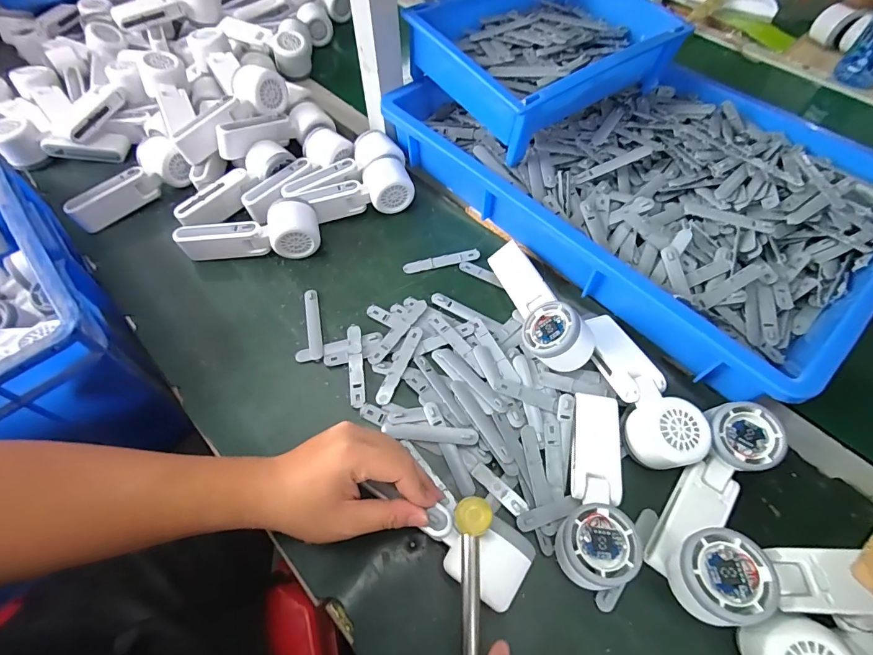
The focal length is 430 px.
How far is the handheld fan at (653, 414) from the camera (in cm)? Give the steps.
Endpoints: (585, 322), (709, 451)
Physical size ≈ 17.4 cm
Size in pixels = √((709 - 585)² + (451 - 322)²) = 179 px
Depth = focal length × physical size / size in pixels = 430 × 17.4 / 179 = 41.8 cm
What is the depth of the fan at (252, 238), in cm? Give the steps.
Endpoints: (172, 234), (319, 231)
Physical size ≈ 18.5 cm
Size in pixels = √((319 - 172)² + (234 - 231)²) = 147 px
Depth = focal length × physical size / size in pixels = 430 × 18.5 / 147 = 54.1 cm
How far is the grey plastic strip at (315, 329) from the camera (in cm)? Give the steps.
Endpoints: (310, 290), (317, 360)
Physical size ≈ 8.2 cm
Size in pixels = √((317 - 310)² + (360 - 290)²) = 70 px
Depth = focal length × physical size / size in pixels = 430 × 8.2 / 70 = 50.4 cm
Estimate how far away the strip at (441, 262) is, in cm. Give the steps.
Endpoints: (402, 270), (480, 253)
Physical size ≈ 9.9 cm
Size in pixels = √((480 - 402)² + (270 - 253)²) = 80 px
Depth = focal length × physical size / size in pixels = 430 × 9.9 / 80 = 53.2 cm
